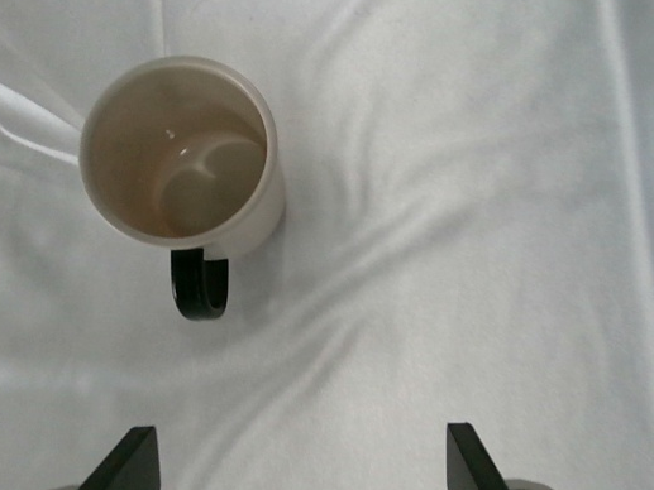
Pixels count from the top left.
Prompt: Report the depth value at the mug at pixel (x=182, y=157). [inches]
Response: It's 12.2 in away.

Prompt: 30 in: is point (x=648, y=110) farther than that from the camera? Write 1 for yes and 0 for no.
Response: 0

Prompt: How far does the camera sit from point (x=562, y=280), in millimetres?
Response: The camera is 300 mm from point (x=562, y=280).

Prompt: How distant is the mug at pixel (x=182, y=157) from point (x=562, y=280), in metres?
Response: It comes to 0.249 m.

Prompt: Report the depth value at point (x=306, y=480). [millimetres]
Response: Point (x=306, y=480) sits about 283 mm away.

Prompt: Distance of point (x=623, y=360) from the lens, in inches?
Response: Estimated at 11.4 in.

